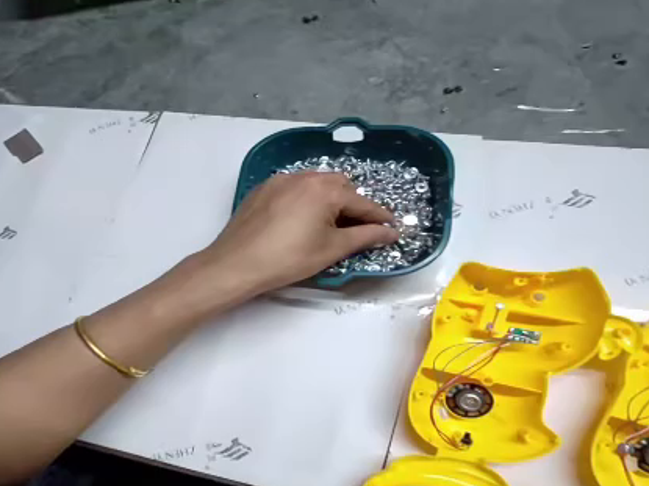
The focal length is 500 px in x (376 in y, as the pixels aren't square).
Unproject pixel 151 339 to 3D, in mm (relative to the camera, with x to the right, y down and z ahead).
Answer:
(-89, 66, 247)

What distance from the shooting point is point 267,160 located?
1.130 feet

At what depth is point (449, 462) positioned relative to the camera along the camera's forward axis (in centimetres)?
26.6

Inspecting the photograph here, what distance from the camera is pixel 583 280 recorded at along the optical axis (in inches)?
11.29

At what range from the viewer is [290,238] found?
0.26 m

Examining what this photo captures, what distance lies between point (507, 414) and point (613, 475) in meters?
0.06

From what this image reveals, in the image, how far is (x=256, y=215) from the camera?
269mm

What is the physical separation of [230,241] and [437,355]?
142 millimetres

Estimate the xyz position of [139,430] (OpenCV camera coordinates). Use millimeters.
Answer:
(-125, 166, 312)

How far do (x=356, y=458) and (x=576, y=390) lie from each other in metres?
0.14

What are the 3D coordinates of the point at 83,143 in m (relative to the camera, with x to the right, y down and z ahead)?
(-0.203, -0.110, 0.423)

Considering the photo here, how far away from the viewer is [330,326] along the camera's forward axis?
0.33m

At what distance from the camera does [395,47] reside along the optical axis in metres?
0.42

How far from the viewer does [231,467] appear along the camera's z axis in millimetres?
294

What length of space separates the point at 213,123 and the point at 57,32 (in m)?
0.22

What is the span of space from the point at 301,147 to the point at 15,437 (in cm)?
28.8

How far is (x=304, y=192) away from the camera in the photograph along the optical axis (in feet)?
0.88
